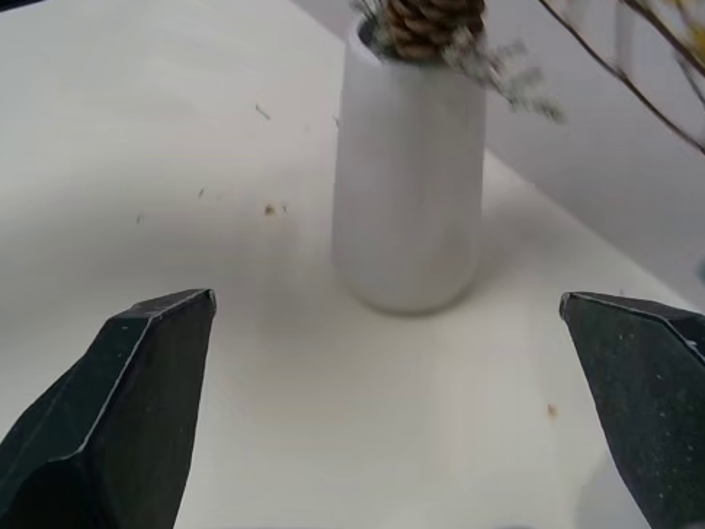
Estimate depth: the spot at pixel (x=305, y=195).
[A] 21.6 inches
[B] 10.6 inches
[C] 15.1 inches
[C] 15.1 inches
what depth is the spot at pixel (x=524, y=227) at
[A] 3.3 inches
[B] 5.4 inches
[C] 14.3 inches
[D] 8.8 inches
[C] 14.3 inches
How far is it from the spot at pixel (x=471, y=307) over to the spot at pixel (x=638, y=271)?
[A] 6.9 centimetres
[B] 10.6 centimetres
[B] 10.6 centimetres
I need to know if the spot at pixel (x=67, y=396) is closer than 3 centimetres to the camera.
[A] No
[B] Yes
[A] No
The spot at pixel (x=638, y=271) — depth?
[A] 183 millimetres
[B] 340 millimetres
[B] 340 millimetres
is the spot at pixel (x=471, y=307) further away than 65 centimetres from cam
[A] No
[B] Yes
[A] No
